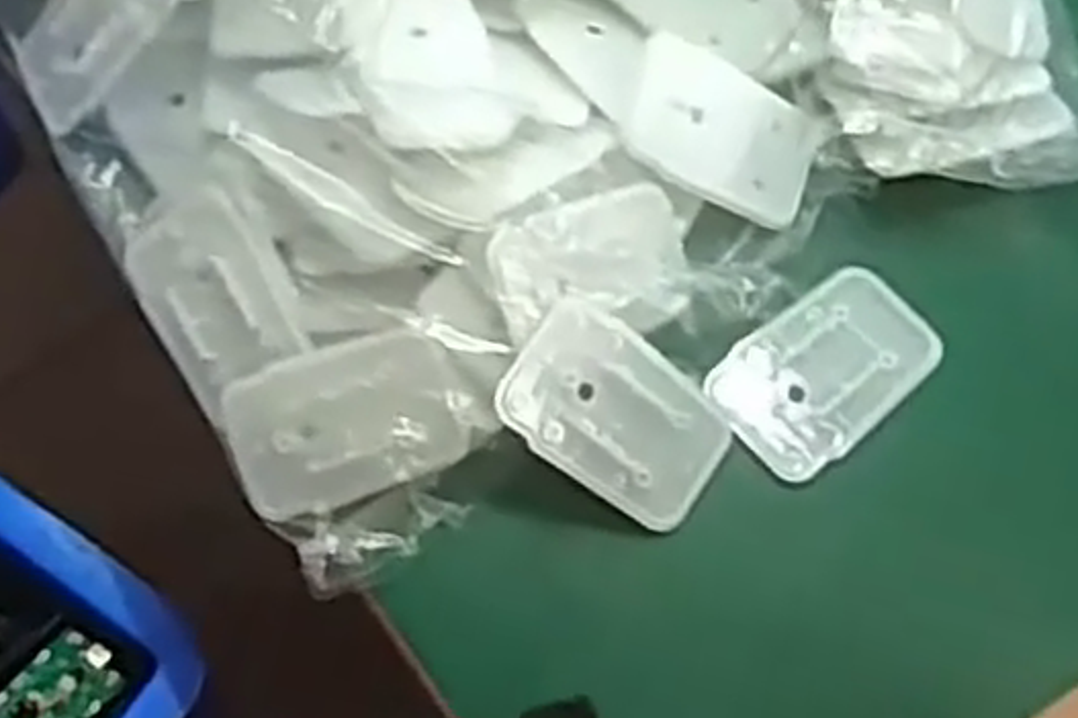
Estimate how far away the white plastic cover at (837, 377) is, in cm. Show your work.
Endpoints: (741, 444), (900, 297)
Real size ≈ 6.8 cm
Size in the image = √((900 − 741)² + (444 − 297)²) = 217 px
Focal length ≈ 1460 px
Distance from the camera = focal length × real size ÷ size in the image = 1460 × 6.8 ÷ 217 = 45.8 cm
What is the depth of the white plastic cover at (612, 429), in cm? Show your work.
Endpoints: (520, 347), (711, 479)
Real size ≈ 7.0 cm
Size in the image = √((711 − 520)² + (479 − 347)²) = 232 px
Distance from the camera = focal length × real size ÷ size in the image = 1460 × 7.0 ÷ 232 = 44.1 cm
